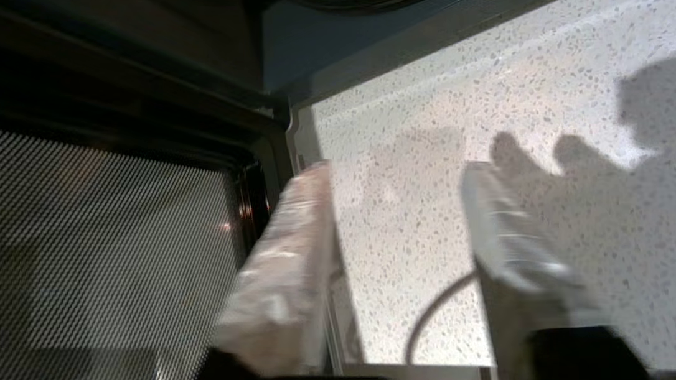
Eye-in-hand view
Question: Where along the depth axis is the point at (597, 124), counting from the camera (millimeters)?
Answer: approx. 239 mm

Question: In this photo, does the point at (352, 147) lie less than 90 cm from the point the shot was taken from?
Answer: yes

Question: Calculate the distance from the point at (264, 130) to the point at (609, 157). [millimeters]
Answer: approx. 246 mm

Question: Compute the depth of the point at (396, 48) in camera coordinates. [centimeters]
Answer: approx. 29.1 cm

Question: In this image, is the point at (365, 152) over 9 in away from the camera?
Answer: yes

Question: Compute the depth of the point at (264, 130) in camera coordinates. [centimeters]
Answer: approx. 33.4 cm

